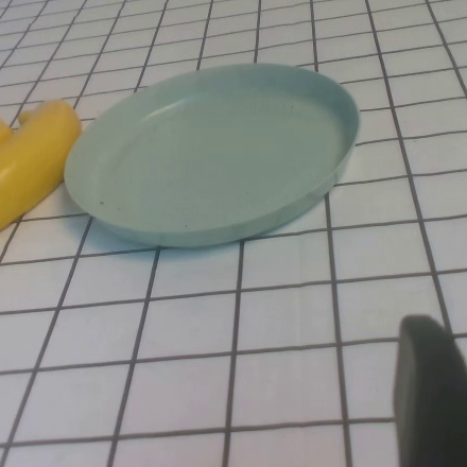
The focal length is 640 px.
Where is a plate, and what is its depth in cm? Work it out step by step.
Location: (214, 155)
Edge pixels: (67, 185), (357, 127)
Apparent span = √((357 − 67)² + (185 − 127)²) = 296 px
Physical span ≈ 18.8 cm
Depth = focal length × physical span / apparent span = 640 × 18.8 / 296 = 40.6 cm
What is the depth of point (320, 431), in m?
0.265
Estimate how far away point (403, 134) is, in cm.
42.2
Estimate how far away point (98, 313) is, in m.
0.343
